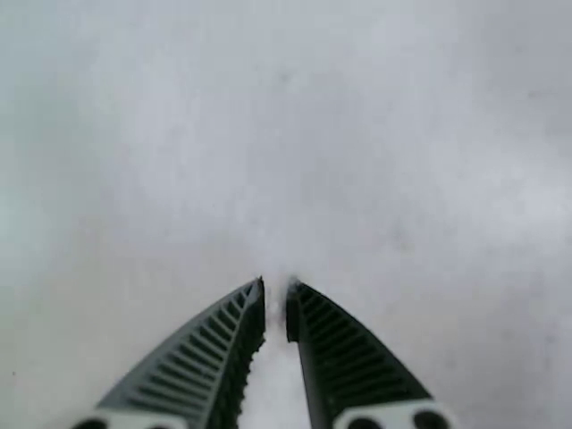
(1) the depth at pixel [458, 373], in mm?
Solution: 149 mm
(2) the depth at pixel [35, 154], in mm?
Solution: 174 mm
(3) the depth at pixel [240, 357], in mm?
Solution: 102 mm
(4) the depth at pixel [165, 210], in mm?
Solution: 165 mm
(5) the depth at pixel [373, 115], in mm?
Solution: 172 mm
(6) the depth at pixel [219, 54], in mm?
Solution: 181 mm
